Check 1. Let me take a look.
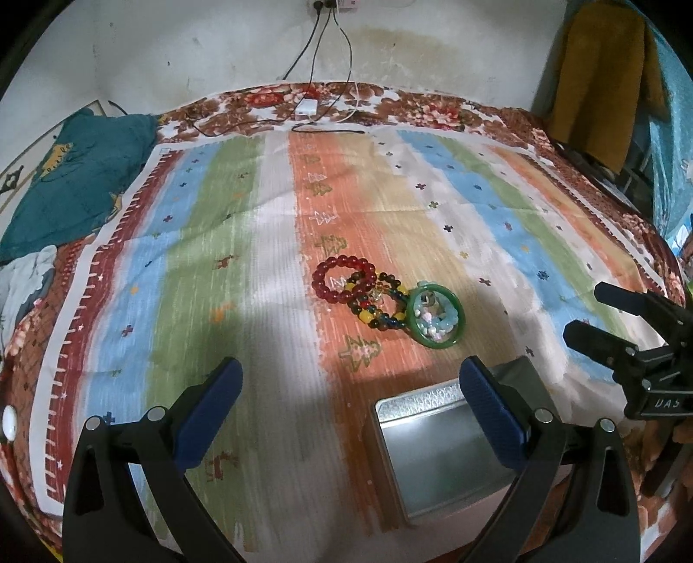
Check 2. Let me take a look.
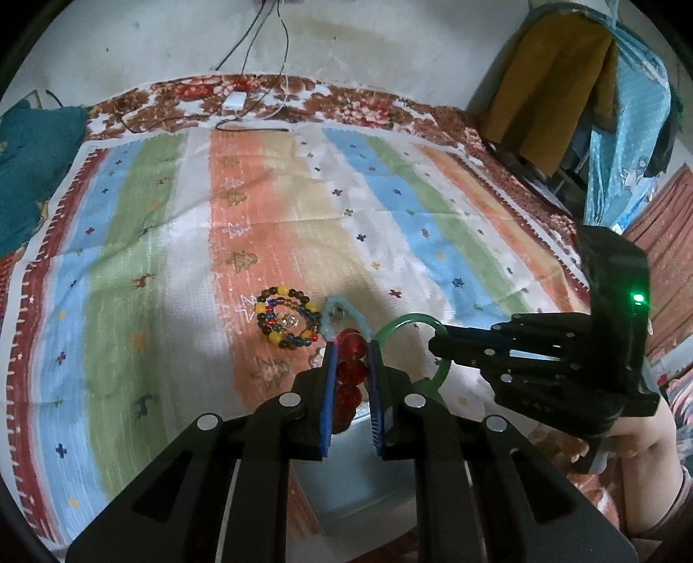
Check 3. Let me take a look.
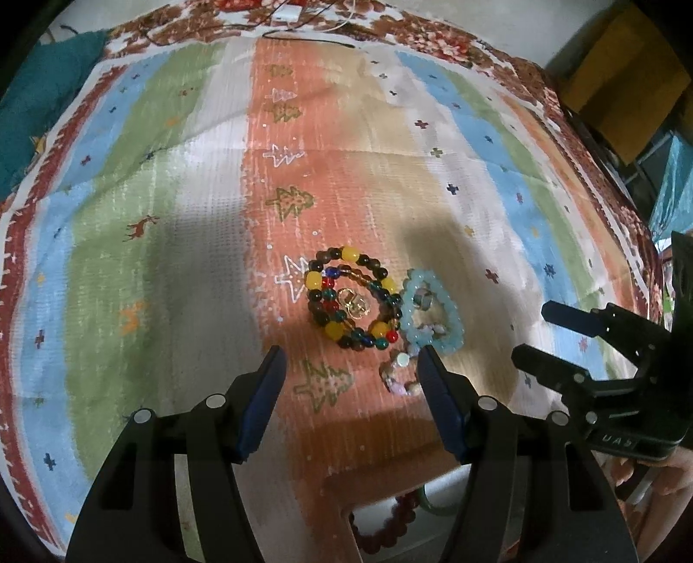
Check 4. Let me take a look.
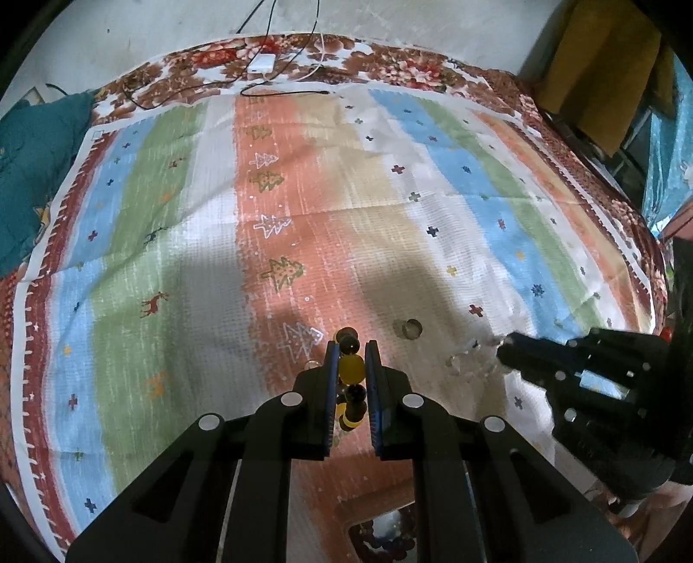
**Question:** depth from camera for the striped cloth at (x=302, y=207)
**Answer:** The range from the camera to the striped cloth at (x=302, y=207) is 30.3 cm.

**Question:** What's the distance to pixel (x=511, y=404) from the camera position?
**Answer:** The depth at pixel (x=511, y=404) is 21.7 cm.

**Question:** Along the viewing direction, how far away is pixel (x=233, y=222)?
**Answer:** Pixel (x=233, y=222) sits 27.7 cm from the camera.

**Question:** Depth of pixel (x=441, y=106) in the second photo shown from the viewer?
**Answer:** The depth of pixel (x=441, y=106) in the second photo shown is 102.0 cm.

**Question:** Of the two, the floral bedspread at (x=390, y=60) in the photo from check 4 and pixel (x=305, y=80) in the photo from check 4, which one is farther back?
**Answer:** Between the floral bedspread at (x=390, y=60) in the photo from check 4 and pixel (x=305, y=80) in the photo from check 4, the more distant from the lens is the floral bedspread at (x=390, y=60) in the photo from check 4.

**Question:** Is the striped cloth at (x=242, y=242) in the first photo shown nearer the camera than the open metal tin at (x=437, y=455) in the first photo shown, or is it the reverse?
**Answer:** Comparing how far the striped cloth at (x=242, y=242) in the first photo shown and the open metal tin at (x=437, y=455) in the first photo shown are from the camera, the nearer is the open metal tin.

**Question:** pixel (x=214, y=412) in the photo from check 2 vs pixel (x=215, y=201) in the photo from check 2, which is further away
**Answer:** Ranking pixel (x=214, y=412) in the photo from check 2 and pixel (x=215, y=201) in the photo from check 2 by depth, the farther comes out as pixel (x=215, y=201) in the photo from check 2.

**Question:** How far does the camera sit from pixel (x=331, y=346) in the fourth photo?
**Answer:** The camera is separated from pixel (x=331, y=346) in the fourth photo by 11.6 cm.

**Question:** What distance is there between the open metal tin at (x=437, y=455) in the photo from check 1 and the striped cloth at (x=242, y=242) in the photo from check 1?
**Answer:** Straight-line distance, the open metal tin at (x=437, y=455) in the photo from check 1 to the striped cloth at (x=242, y=242) in the photo from check 1: 33.0 cm.

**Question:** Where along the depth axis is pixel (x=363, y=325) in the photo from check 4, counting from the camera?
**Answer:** The depth at pixel (x=363, y=325) in the photo from check 4 is 24.7 cm.

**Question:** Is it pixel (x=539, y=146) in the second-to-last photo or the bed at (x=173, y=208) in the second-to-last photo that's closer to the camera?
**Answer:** Of pixel (x=539, y=146) in the second-to-last photo and the bed at (x=173, y=208) in the second-to-last photo, the lower depth value goes to the bed at (x=173, y=208) in the second-to-last photo.

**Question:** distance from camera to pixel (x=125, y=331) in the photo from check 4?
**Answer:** Along the camera's viewing axis, pixel (x=125, y=331) in the photo from check 4 is 19.2 cm out.

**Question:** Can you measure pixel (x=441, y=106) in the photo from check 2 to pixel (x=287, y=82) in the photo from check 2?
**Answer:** Pixel (x=441, y=106) in the photo from check 2 and pixel (x=287, y=82) in the photo from check 2 sit about 73.5 cm from each other.

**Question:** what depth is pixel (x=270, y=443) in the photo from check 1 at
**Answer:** Pixel (x=270, y=443) in the photo from check 1 lies at roughly 18.2 cm from the camera.

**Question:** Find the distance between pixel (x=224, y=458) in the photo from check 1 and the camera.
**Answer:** The camera is separated from pixel (x=224, y=458) in the photo from check 1 by 16.3 cm.

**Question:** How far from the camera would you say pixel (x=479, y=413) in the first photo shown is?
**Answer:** Measured from the camera, pixel (x=479, y=413) in the first photo shown is 8.7 cm away.

